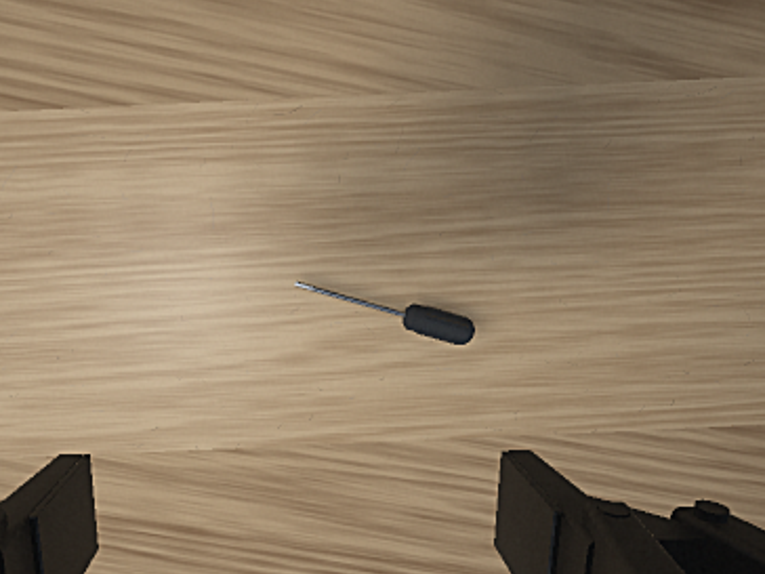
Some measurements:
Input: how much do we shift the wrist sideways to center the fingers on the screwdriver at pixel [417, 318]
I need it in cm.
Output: right by 6.8 cm
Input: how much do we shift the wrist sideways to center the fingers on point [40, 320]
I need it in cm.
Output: left by 15.0 cm
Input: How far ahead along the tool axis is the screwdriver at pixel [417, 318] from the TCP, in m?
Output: approximately 0.209 m
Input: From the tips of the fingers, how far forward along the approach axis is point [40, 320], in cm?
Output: approximately 22.6 cm
